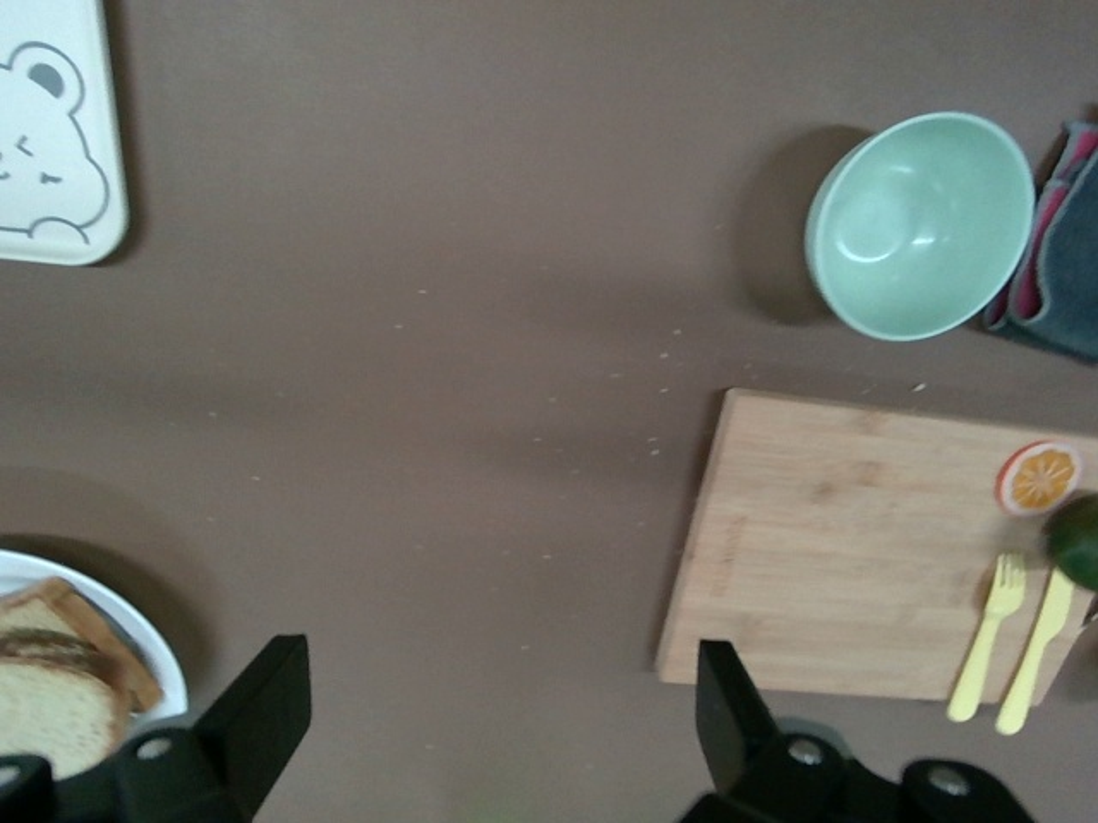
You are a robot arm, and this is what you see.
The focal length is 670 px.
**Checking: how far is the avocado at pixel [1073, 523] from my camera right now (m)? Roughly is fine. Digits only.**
0.45

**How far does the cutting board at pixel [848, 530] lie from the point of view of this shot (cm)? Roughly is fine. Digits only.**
47

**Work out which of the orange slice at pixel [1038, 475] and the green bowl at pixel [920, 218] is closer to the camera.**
green bowl

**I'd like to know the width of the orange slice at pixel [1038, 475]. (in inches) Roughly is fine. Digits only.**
2

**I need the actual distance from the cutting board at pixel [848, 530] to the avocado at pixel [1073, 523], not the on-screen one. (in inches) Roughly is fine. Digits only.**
6

